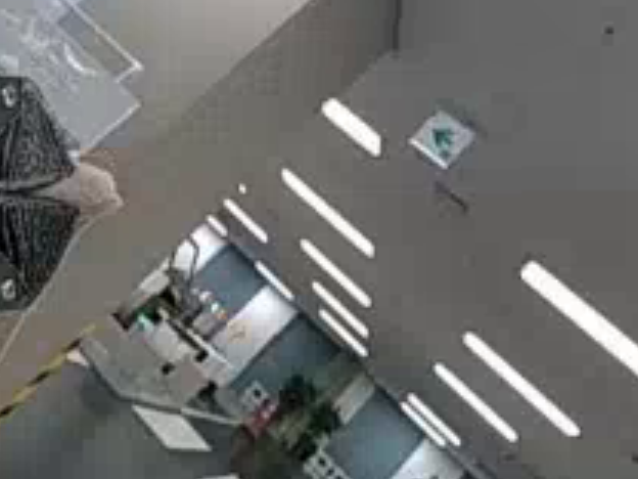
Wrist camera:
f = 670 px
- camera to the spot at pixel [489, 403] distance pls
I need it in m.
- roughly 7.791 meters
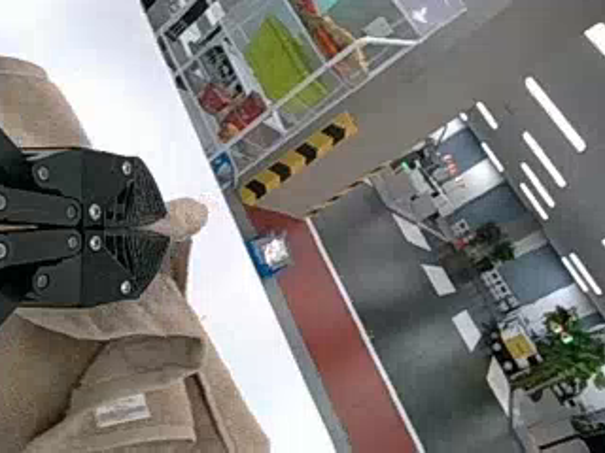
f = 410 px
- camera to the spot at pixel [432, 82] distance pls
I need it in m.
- roughly 2.180 meters
